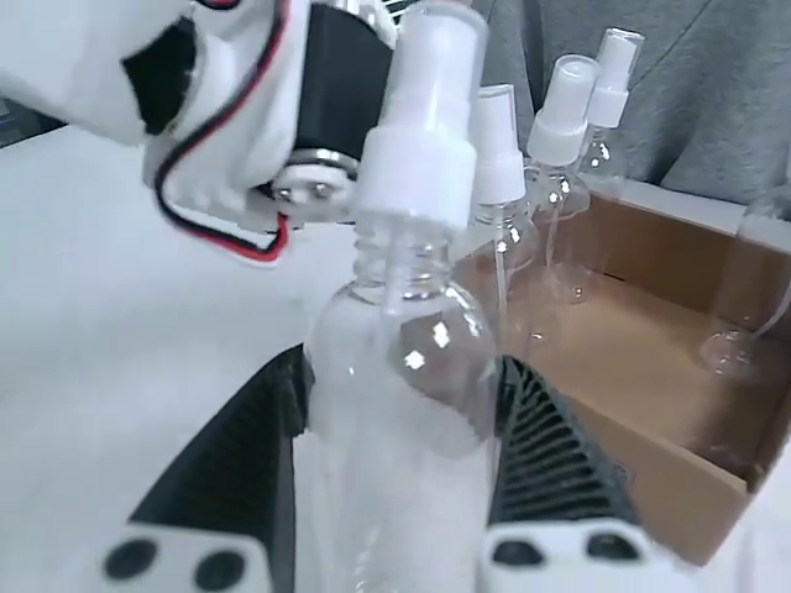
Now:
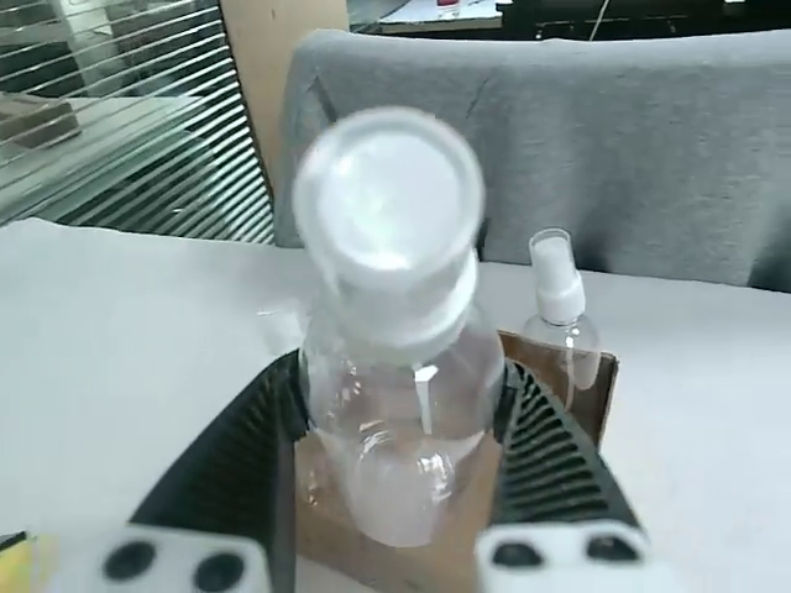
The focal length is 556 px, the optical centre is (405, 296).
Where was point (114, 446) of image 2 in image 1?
[259, 284]
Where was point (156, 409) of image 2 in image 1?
[302, 263]
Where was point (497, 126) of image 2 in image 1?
[736, 22]
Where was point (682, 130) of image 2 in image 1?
out of view
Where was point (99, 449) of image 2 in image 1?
[245, 283]
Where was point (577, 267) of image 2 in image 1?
[780, 219]
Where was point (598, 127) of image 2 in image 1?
out of view
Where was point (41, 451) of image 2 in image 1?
[192, 274]
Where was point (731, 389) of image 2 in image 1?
out of view
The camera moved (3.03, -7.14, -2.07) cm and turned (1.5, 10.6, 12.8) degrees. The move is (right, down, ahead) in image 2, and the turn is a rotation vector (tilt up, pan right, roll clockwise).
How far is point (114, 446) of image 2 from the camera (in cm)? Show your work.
Same point in image 1: (259, 284)
Lens distortion: small
Corrected for the turn = (259, 284) rotated by (-1.5, -10.6, -12.8) degrees = (146, 345)
Shift in y = 345 - 446 = -101 px
Pixels from centre = 345 - 296 = 49 px
Depth = (focal length * move down - pixels from centre * move ahead) / shift = (556 * (-7.14) - 49 * (-2.07)) / (-101) = (-3969.84 - (-101.43)) / (-101) = -3868.41 / (-101) = 38.3 cm
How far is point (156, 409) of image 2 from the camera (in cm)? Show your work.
Same point in image 1: (302, 263)
Lens distortion: small
Corrected for the turn = (302, 263) rotated by (-1.5, -10.6, -12.8) degrees = (188, 313)
Shift in y = 313 - 409 = -96 px
Pixels from centre = 313 - 296 = 17 px
Depth = (focal length * move down - pixels from centre * move ahead) / shift = (556 * (-7.14) - 17 * (-2.07)) / (-96) = (-3969.84 - (-35.19)) / (-96) = -3934.65 / (-96) = 41.0 cm
